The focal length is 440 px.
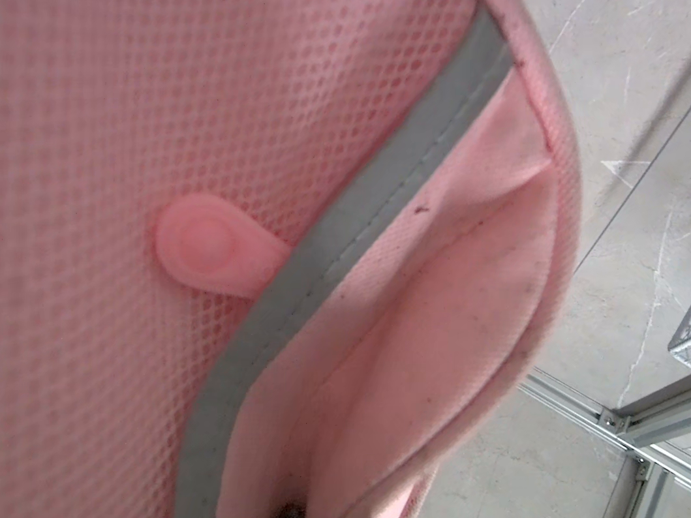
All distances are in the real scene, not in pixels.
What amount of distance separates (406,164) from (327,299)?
24 mm

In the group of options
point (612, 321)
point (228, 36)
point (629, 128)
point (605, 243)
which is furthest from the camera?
point (612, 321)

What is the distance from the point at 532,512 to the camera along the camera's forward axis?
0.670 meters

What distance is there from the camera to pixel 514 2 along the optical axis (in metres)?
0.064

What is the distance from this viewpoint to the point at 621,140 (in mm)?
362

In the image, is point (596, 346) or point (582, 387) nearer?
point (596, 346)

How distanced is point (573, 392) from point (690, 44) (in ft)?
1.831

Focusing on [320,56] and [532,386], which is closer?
[320,56]

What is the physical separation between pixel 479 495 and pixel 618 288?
1.261 feet

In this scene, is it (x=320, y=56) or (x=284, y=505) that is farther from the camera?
(x=284, y=505)

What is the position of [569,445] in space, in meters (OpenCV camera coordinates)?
(0.357, 0.282, 0.709)

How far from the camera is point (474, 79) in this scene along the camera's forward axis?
65mm

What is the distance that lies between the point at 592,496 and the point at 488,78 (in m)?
0.792

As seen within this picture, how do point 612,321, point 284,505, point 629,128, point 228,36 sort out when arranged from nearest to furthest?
1. point 228,36
2. point 284,505
3. point 629,128
4. point 612,321

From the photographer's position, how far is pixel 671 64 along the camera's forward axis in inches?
11.99

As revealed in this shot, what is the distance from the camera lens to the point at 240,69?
60 millimetres

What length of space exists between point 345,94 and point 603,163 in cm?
38.7

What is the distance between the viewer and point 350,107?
0.221 feet

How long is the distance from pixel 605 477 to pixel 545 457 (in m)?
0.087

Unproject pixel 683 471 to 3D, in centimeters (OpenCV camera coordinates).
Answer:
(49.3, 29.3, 65.6)

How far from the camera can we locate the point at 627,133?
13.98 inches

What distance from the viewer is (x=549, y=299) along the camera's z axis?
7.6 cm

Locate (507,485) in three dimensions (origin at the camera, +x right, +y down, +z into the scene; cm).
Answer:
(25.5, 33.7, 69.0)
